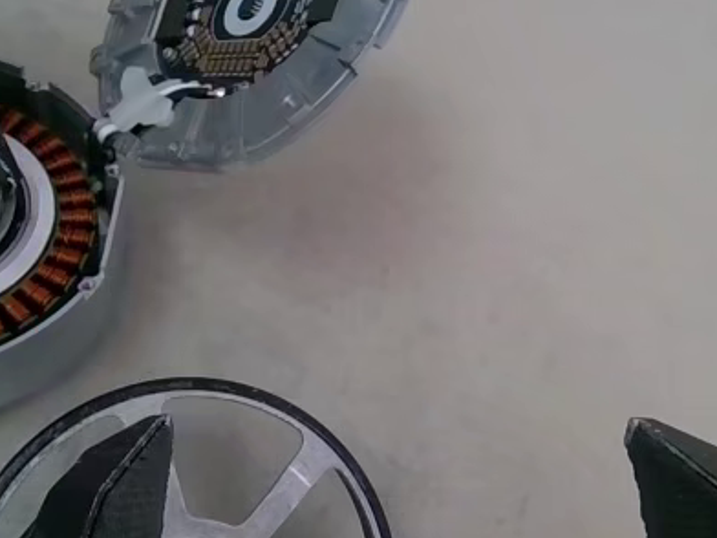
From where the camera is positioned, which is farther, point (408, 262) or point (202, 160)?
point (408, 262)

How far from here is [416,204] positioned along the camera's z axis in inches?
8.71

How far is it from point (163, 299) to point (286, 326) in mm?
32

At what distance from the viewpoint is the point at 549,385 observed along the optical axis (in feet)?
0.642

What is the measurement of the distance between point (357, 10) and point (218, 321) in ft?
0.264

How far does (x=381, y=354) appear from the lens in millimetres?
188

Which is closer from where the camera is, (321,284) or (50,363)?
(50,363)

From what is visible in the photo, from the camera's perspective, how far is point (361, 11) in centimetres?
14.6

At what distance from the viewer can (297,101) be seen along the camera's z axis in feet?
0.471

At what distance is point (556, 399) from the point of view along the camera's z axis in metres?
0.194

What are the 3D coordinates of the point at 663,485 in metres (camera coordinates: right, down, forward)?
(0.040, 0.028, 0.094)

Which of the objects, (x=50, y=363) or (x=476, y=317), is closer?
(x=50, y=363)

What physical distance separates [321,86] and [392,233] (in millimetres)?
76

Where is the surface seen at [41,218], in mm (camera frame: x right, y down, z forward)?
(-71, -11, 159)

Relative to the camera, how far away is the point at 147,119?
0.165 metres

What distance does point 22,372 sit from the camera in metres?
0.144

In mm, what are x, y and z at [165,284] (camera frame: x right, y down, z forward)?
(-49, 4, 184)

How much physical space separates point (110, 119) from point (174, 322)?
5.0 cm

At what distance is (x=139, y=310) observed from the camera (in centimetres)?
17.7

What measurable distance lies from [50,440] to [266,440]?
0.179 ft

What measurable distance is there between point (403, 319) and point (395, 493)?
0.161ft
